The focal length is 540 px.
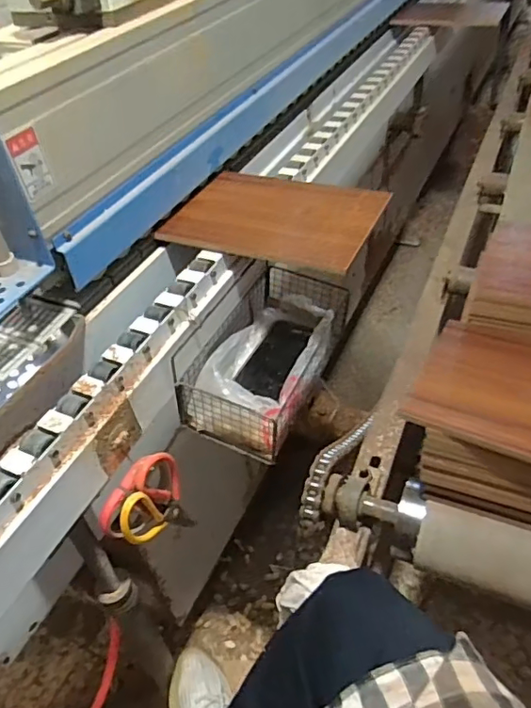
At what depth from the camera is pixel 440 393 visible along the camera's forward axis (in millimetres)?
692

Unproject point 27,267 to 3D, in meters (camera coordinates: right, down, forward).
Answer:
(-0.262, -0.095, 0.597)

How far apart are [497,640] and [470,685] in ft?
2.87

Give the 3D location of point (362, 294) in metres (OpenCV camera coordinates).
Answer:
(0.338, -0.209, 1.896)

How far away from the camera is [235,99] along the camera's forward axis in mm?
873

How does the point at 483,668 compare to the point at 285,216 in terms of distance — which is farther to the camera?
the point at 285,216

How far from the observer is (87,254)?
62.4cm

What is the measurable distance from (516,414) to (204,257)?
17.00 inches

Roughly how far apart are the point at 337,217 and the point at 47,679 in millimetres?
1220

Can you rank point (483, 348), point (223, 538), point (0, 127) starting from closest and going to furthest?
point (0, 127) < point (483, 348) < point (223, 538)

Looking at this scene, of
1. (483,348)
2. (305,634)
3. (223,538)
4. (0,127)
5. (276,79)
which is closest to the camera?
(0,127)

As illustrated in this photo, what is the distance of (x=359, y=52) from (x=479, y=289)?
903 mm

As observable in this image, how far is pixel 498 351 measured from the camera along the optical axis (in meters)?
0.69

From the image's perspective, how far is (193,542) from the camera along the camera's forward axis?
1135mm

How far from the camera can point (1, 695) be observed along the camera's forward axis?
47.96 inches

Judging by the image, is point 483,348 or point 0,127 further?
point 483,348

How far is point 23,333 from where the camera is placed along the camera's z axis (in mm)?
626

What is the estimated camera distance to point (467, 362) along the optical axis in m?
0.69

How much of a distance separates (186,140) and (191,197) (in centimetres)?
8.1

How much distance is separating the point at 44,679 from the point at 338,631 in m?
1.02

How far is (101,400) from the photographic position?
549 millimetres

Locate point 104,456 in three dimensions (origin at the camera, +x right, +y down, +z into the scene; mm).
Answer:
(-167, 106, 562)
